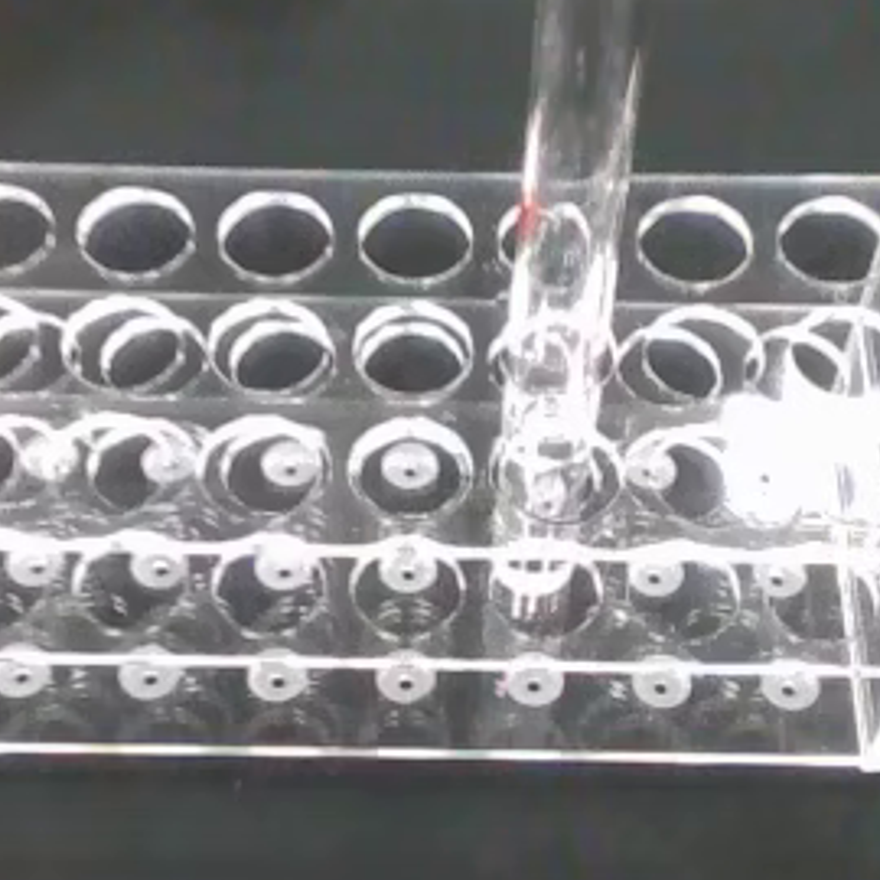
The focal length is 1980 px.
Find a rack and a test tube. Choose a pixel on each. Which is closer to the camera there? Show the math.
Rack: pixel (180, 536), depth ≈ 33.3 cm
Test tube: pixel (585, 148), depth ≈ 29.0 cm
Compare the depths: 29.0 < 33.3
Closer to the camera: test tube
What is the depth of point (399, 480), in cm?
34.6
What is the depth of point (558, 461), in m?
0.335
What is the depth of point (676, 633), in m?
0.353
